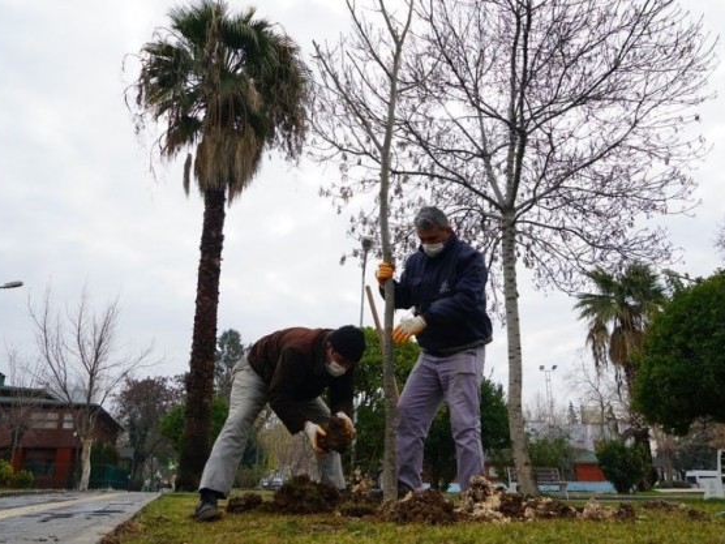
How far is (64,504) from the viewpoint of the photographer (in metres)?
7.03

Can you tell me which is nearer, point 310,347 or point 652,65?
point 310,347

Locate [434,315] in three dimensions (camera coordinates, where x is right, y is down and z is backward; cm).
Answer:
(48, 29, -399)

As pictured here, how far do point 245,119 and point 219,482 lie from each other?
1121 centimetres

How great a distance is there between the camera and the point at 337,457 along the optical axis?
15.0 feet

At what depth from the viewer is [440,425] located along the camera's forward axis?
16.7 m

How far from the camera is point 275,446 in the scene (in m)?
43.0

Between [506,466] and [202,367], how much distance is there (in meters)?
12.5

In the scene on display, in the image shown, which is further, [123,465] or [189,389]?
[123,465]

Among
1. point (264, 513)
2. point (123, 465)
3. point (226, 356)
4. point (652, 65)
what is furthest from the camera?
point (226, 356)

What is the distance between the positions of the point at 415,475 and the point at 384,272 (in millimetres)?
1440

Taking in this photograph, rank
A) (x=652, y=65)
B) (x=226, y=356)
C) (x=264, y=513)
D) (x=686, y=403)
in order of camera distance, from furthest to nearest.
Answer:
1. (x=226, y=356)
2. (x=686, y=403)
3. (x=652, y=65)
4. (x=264, y=513)

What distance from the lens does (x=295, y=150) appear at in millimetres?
13639

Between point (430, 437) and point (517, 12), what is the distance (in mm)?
12608

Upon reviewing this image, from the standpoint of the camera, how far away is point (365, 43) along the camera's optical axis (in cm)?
521

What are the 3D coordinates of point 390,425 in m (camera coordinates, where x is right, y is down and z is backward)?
(0.19, 1.01, -3.97)

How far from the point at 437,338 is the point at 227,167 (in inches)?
400

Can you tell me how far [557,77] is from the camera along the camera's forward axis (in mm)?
7158

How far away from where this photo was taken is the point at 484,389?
19.9m

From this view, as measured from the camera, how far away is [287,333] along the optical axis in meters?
4.18

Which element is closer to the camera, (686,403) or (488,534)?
(488,534)

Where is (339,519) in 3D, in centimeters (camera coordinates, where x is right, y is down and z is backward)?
(-12, 134, -327)

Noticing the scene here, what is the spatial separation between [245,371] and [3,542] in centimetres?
188
